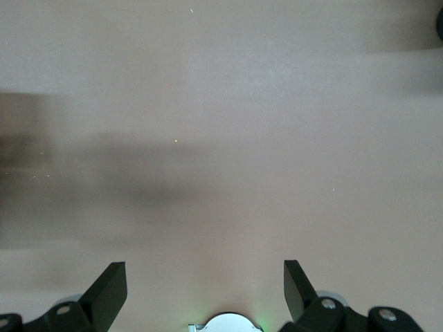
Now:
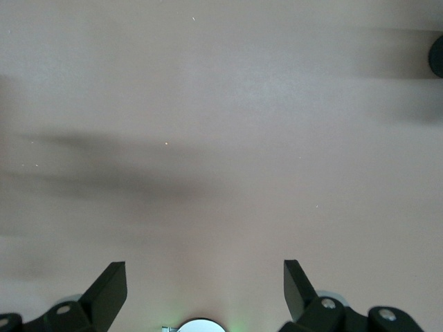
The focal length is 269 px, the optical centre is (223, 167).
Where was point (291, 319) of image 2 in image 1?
on the gripper
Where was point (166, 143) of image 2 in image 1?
[176, 140]
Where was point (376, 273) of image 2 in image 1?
[398, 251]
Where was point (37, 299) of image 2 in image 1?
hidden
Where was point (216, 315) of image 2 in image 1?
[242, 309]
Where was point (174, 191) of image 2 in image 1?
[188, 188]
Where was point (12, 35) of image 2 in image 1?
[11, 46]
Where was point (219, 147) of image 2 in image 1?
[230, 139]
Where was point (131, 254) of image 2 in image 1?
[151, 255]
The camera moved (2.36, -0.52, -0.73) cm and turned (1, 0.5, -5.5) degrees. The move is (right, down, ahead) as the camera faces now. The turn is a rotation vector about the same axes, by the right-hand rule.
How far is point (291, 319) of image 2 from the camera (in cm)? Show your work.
Same point in image 1: it moves with the camera, so can't triangulate
Depth ≈ 71.6 cm
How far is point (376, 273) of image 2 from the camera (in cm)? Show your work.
Same point in image 1: (398, 251)
Lens distortion: small
Corrected for the turn = (398, 251) rotated by (-1, -0.5, 5.5) degrees = (387, 272)
Shift in x = 387 − 376 = 11 px
Pixels from centre = 387 − 223 = 164 px
Depth = (focal length × move right − pixels from centre × move ahead) ÷ shift = (269 × 2.36 − 164 × (-0.73)) ÷ 11 = (634.84 − (-119.72)) ÷ 11 = 754.56 ÷ 11 = 68.6 cm
